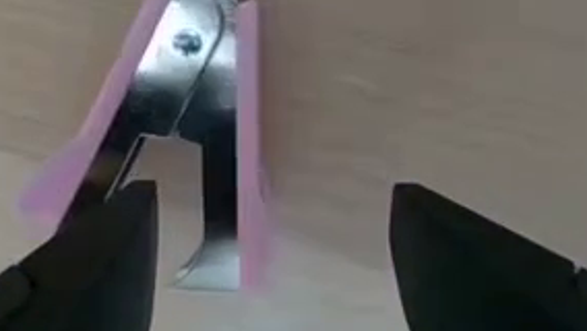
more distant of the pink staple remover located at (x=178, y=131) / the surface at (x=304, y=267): The surface at (x=304, y=267)
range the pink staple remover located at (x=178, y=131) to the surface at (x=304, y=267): 4.7 cm
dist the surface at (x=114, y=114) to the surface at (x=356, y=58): 4.6 cm
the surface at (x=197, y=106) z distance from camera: 11.9 cm
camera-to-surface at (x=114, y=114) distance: 12.0 cm
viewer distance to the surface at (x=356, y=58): 12.7 cm
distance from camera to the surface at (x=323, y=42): 12.6 cm
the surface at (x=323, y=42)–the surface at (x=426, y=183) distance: 3.6 cm
